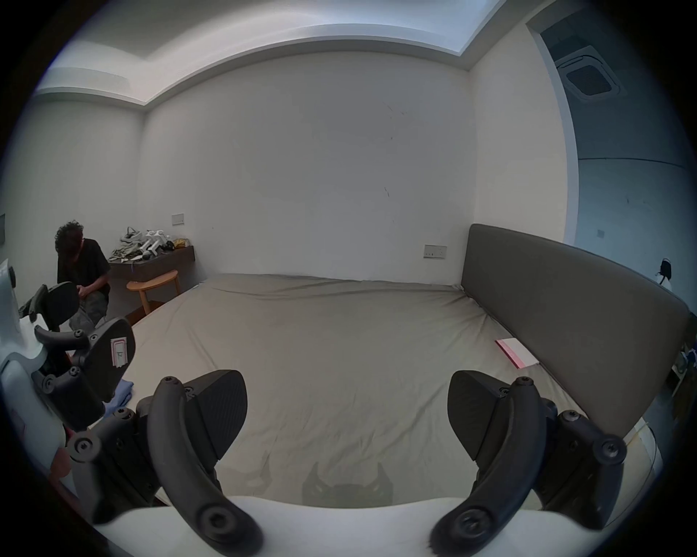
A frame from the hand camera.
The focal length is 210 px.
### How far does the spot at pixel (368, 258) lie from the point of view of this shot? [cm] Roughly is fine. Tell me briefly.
The z-distance from the camera to the spot at pixel (368, 258) is 147 centimeters.

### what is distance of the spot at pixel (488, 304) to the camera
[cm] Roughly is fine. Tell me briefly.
The spot at pixel (488, 304) appears at a camera distance of 107 centimeters.

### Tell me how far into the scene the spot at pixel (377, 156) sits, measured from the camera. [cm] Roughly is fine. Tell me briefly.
The distance between the lens and the spot at pixel (377, 156) is 123 centimeters.

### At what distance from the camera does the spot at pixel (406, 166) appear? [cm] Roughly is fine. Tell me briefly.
Measured from the camera, the spot at pixel (406, 166) is 125 centimeters away.

